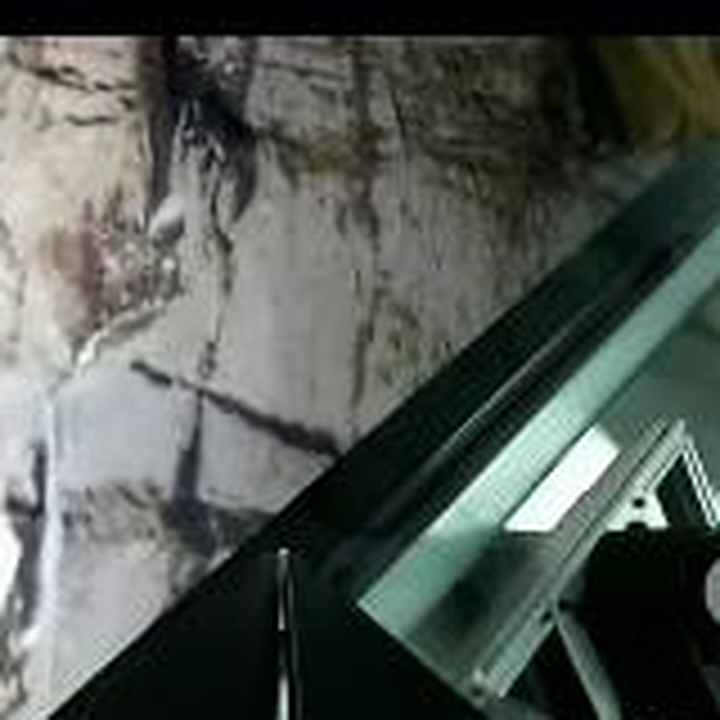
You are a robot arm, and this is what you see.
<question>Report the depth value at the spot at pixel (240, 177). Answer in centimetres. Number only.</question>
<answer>59.7</answer>
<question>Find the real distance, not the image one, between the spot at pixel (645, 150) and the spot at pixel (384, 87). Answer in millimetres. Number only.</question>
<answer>318</answer>
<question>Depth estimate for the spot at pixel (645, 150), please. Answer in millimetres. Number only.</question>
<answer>923</answer>
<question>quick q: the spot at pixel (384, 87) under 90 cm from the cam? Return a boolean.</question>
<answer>true</answer>
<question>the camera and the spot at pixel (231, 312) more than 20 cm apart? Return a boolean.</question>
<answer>true</answer>
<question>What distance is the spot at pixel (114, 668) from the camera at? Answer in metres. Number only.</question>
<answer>0.498</answer>
